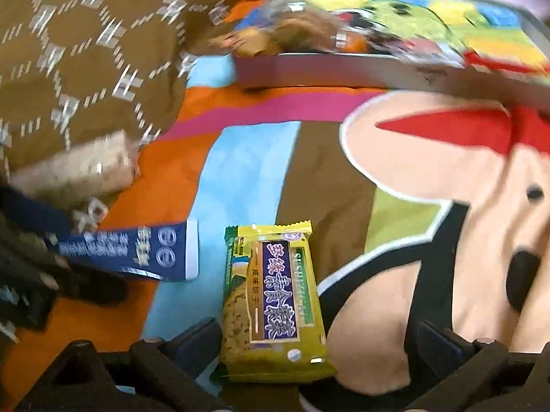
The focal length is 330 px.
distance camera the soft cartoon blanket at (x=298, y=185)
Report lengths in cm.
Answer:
22
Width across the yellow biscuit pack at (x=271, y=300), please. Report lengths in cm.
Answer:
5
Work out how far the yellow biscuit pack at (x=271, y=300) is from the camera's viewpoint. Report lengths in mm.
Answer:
155
